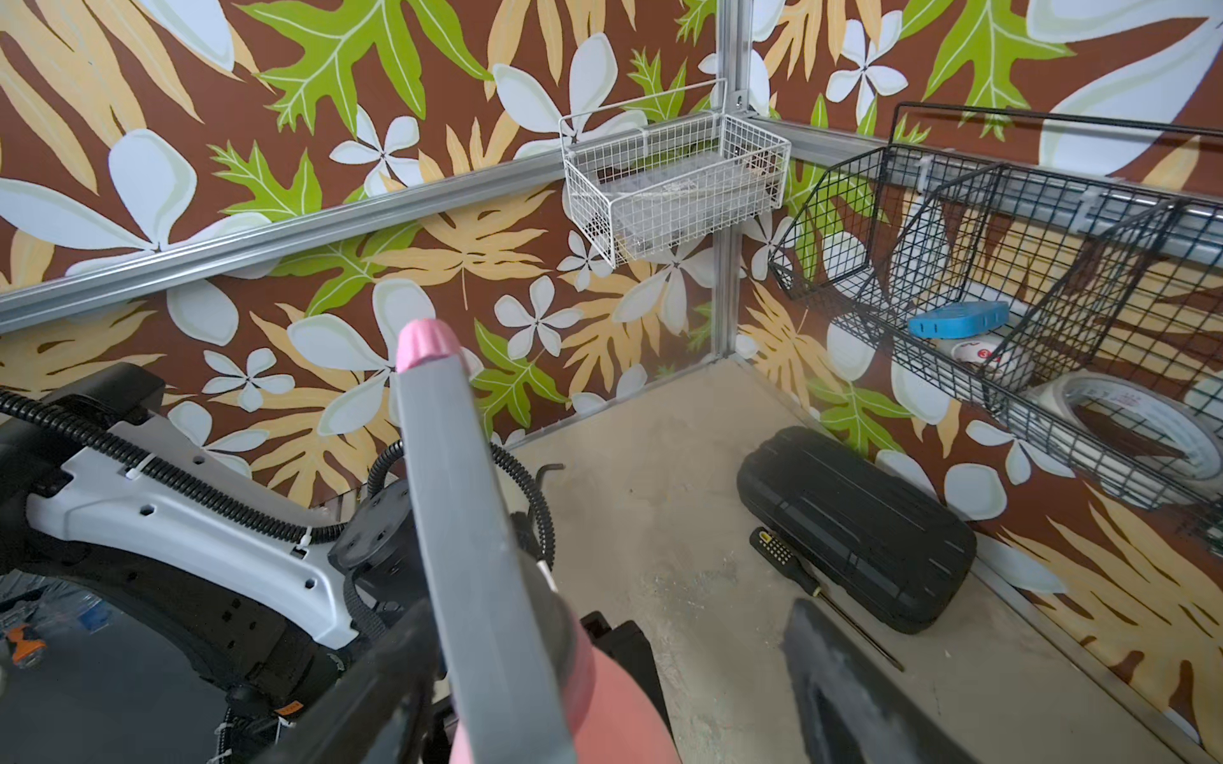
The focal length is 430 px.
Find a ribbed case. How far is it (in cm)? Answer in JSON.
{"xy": [855, 523], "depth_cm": 50.0}
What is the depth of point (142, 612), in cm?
33.0
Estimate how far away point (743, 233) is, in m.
0.762
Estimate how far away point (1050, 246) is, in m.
0.369
